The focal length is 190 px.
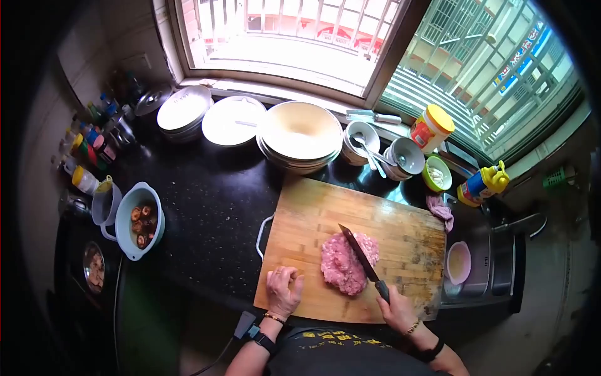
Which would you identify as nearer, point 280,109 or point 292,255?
point 292,255

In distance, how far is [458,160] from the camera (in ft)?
1.782

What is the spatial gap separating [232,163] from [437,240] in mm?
683

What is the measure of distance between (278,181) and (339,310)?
1.237 ft

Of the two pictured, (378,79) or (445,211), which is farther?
(445,211)

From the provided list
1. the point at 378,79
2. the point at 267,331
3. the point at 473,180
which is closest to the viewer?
the point at 267,331

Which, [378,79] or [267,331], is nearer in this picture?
[267,331]

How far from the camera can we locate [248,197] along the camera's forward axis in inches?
19.54

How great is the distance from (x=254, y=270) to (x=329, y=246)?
196mm

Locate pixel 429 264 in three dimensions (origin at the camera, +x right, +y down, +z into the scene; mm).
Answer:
(354, 203, 467)

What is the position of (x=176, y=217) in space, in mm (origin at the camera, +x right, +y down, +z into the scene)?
(-382, 60, 443)

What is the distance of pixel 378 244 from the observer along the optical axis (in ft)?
1.587

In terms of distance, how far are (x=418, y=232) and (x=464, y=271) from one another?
47.8 centimetres

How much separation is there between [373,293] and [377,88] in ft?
1.878

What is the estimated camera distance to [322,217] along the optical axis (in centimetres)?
49.1

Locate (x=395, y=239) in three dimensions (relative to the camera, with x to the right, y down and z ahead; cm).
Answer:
(23.9, 11.9, 49.6)

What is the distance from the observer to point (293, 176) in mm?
511

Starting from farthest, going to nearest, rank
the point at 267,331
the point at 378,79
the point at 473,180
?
the point at 473,180 → the point at 378,79 → the point at 267,331

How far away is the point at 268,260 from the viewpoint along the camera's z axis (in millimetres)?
433

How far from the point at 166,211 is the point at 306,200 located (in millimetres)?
419

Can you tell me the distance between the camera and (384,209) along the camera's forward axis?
20.42 inches

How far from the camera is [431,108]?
0.444 metres

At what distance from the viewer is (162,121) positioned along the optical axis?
16.89 inches
